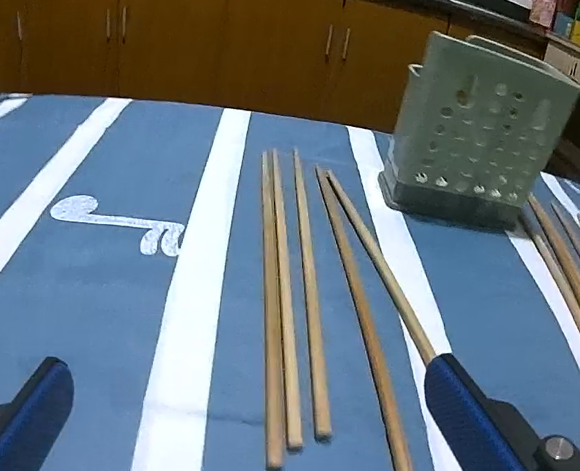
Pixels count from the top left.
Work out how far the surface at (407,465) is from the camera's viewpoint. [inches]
6.3

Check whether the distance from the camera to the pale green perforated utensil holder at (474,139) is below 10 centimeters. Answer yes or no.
no

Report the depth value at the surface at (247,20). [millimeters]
1275

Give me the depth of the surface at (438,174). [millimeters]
316

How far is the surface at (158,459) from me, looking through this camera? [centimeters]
14.9

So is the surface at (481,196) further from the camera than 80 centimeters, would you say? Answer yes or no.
no

